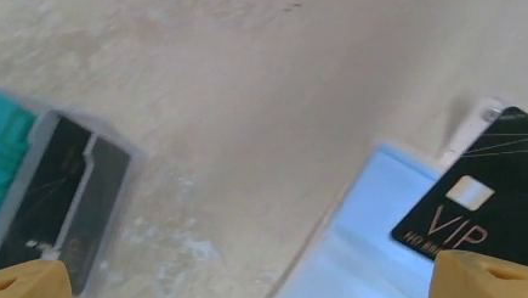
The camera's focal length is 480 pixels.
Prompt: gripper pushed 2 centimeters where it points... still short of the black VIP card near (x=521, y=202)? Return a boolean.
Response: True

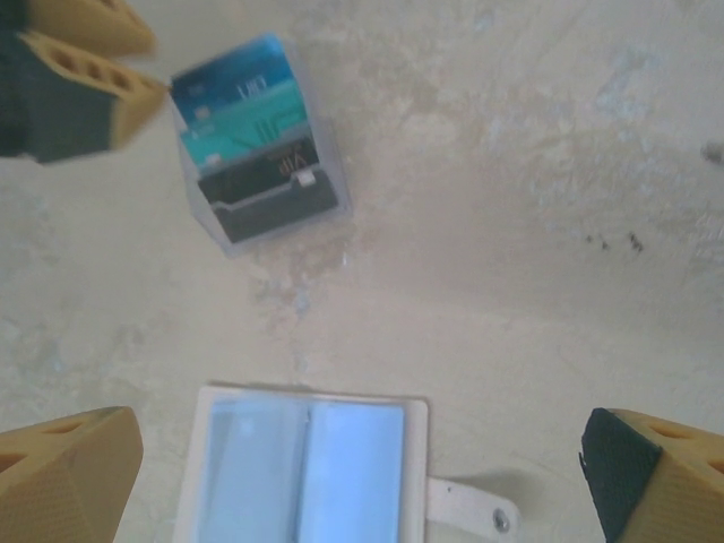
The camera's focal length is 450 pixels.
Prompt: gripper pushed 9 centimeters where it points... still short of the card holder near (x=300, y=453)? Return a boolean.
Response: True

